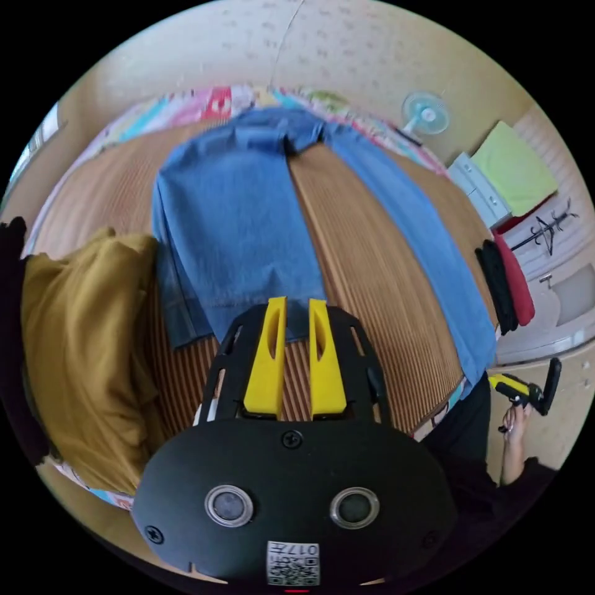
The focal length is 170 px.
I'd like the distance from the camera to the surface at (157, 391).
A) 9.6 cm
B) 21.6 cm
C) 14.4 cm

C

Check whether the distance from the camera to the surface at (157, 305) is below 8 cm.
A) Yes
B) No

B

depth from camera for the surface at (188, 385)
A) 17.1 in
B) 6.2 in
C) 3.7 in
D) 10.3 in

B

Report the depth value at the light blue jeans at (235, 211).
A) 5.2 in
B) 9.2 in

B

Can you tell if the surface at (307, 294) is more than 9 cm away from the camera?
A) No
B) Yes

B

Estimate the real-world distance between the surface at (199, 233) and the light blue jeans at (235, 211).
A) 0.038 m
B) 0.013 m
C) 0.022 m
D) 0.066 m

D

